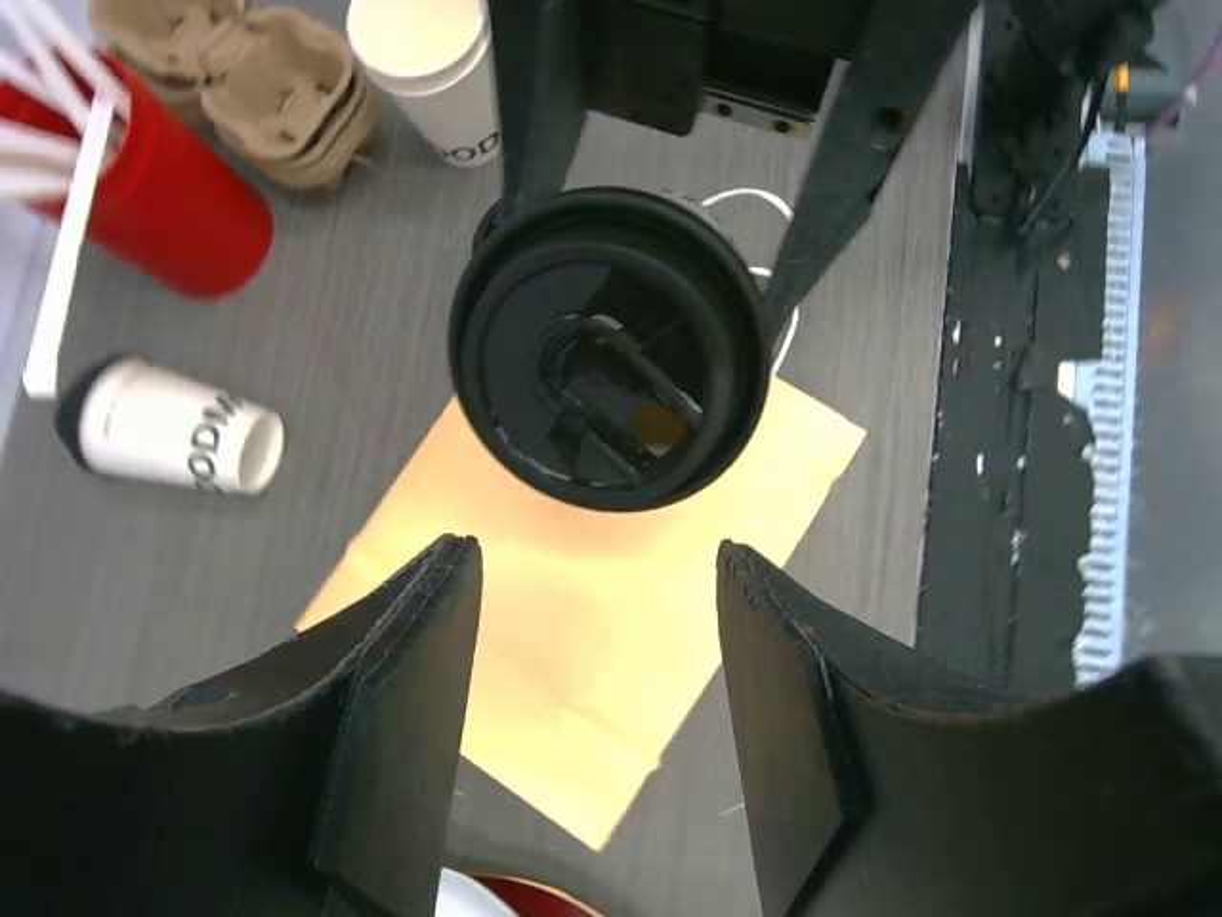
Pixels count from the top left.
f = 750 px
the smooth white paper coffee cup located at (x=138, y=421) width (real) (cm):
7
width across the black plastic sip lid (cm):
8
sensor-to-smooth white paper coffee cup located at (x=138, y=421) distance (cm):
50
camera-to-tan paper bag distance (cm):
40
